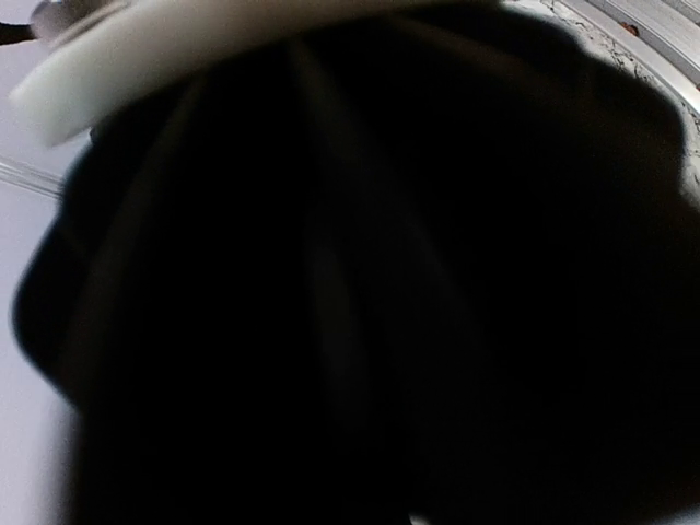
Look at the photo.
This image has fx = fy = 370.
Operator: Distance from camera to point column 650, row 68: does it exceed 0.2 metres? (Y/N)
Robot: N
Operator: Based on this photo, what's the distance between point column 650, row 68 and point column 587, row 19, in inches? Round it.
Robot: 2 inches
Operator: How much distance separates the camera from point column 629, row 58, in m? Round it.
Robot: 0.11 metres
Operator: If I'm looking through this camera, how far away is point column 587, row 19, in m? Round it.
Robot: 0.13 metres
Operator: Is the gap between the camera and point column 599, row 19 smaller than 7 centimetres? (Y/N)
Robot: N
